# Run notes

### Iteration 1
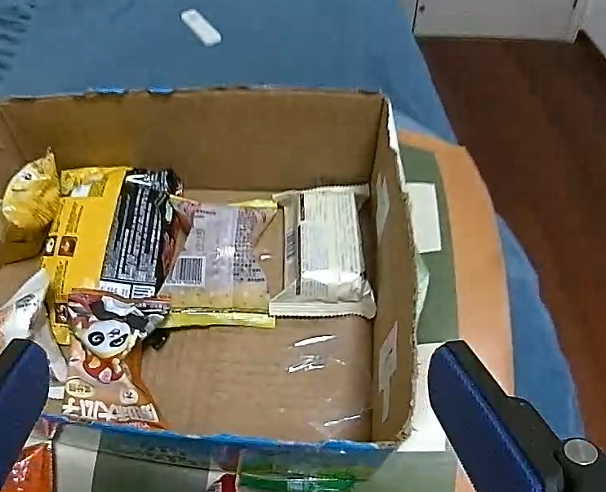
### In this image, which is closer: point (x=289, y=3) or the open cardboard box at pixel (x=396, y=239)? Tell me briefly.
The open cardboard box at pixel (x=396, y=239), I think.

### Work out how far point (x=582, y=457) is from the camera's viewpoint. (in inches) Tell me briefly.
I'd say 2.9 inches.

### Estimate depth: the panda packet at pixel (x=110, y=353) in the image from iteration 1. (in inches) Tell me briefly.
It's 12.4 inches away.


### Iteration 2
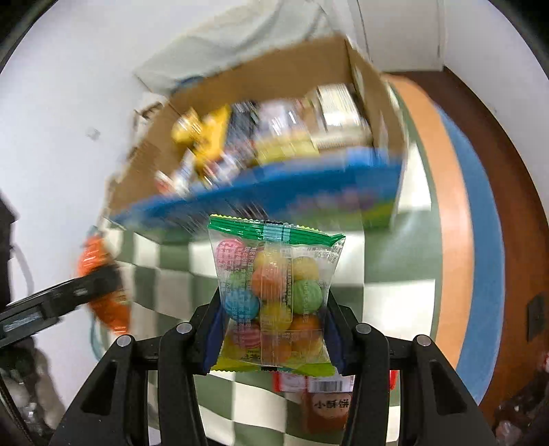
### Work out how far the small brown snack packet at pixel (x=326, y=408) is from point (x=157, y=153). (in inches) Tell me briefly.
Estimated: 17.0 inches.

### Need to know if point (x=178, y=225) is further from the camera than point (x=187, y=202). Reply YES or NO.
YES

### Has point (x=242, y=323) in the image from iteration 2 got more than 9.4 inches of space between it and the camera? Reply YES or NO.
NO

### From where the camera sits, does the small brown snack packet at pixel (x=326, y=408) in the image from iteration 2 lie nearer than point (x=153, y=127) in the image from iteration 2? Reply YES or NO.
YES

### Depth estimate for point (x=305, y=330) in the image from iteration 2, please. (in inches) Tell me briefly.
Looks like 4.0 inches.

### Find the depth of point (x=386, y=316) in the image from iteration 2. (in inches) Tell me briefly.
Close to 6.7 inches.

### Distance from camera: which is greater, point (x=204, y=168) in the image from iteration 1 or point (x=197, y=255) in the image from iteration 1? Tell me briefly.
Looks like point (x=204, y=168) in the image from iteration 1.

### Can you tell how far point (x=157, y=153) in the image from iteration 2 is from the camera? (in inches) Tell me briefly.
I'd say 11.9 inches.

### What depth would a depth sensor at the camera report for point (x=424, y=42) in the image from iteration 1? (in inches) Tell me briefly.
Roughly 72.2 inches.

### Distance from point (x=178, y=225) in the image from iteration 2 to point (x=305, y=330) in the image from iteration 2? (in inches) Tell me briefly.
Close to 7.5 inches.

